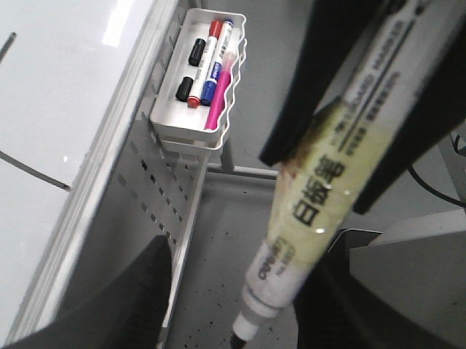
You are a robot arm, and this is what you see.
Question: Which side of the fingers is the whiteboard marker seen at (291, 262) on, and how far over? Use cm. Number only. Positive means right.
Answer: 1.9

